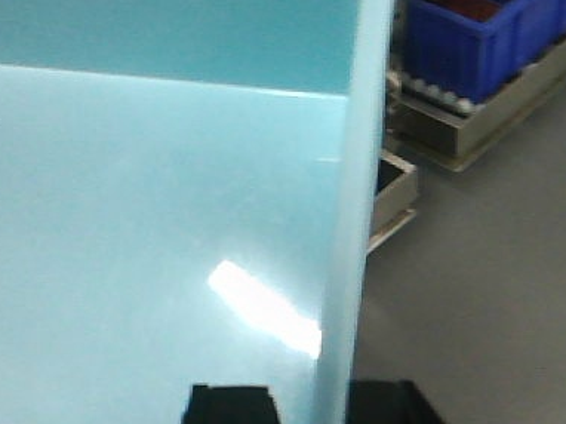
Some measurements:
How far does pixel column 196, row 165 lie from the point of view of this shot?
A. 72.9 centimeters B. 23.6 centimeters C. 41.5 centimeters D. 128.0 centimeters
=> B
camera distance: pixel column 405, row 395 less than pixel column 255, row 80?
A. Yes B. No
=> A
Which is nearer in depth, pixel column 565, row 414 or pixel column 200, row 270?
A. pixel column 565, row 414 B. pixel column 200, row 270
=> B
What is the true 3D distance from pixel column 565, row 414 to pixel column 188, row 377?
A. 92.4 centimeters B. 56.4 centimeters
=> A
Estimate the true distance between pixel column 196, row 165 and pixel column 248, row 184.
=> 1.8 centimeters.
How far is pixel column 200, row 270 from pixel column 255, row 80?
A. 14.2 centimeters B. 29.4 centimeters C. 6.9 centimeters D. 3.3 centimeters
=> C
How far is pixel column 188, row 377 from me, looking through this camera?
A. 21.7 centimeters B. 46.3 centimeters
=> A
